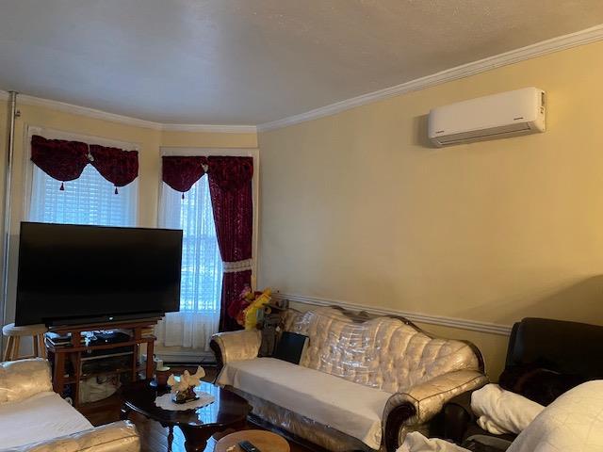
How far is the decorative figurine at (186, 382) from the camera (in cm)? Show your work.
Edge pixels: (167, 384), (205, 372)
True span ≈ 24.0 cm
Span in pixels = √((205 − 167)² + (384 − 372)²) = 40 px
Focal length ≈ 460 px
Distance from the camera = focal length × true span / span in pixels = 460 × 24.0 / 40 = 276.0 cm
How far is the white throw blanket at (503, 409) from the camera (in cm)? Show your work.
Edge pixels: (471, 394), (532, 421)
True span ≈ 32.2 cm
Span in pixels = √((532 − 471)² + (421 − 394)²) = 67 px
Distance from the camera = focal length × true span / span in pixels = 460 × 32.2 / 67 = 221.1 cm
